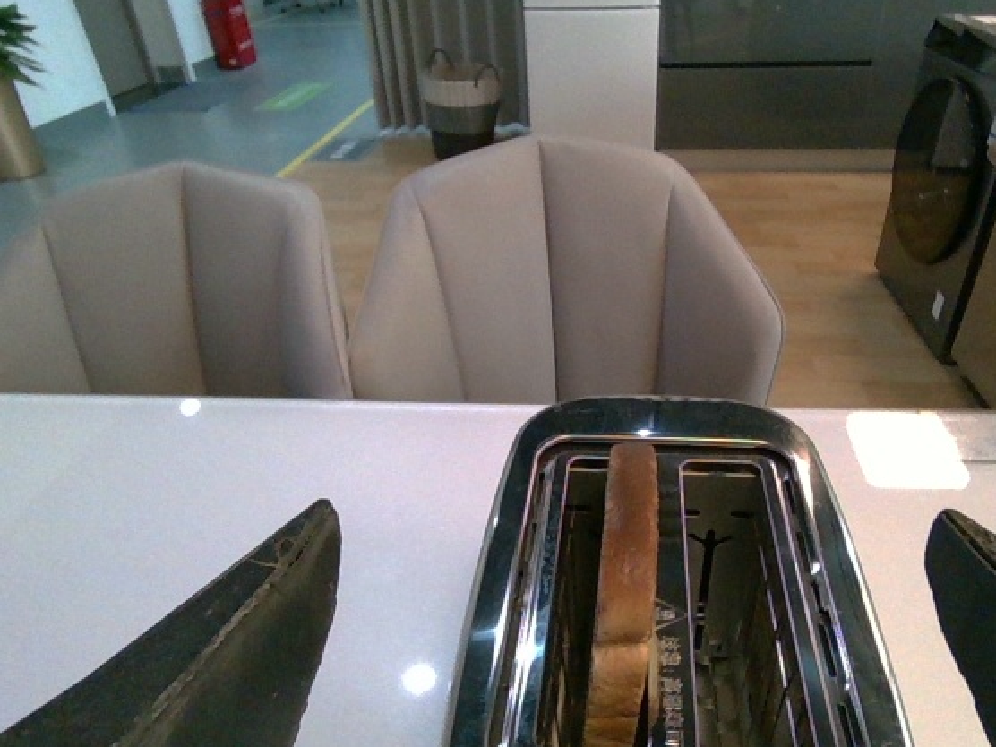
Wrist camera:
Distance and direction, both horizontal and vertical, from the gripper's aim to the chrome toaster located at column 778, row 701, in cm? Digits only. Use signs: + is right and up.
(7.3, -18.6)
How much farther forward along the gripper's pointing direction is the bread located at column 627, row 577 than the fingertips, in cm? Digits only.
9.3
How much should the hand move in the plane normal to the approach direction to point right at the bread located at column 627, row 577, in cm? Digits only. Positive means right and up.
(1.0, -10.7)
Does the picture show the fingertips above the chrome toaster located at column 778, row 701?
yes
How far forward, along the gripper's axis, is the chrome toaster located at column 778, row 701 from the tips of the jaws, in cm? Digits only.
10.3
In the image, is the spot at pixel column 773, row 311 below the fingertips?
no
